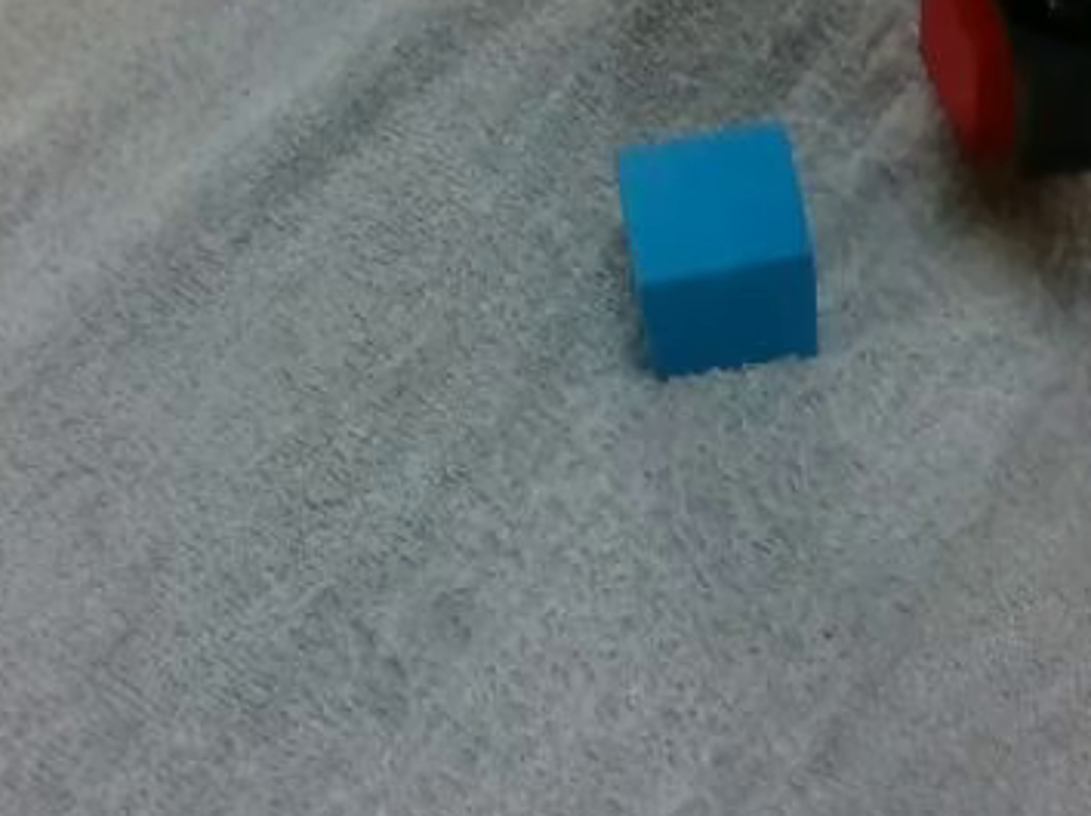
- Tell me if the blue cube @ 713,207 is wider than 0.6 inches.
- Yes
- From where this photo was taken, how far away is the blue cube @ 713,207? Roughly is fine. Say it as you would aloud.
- Fifteen inches
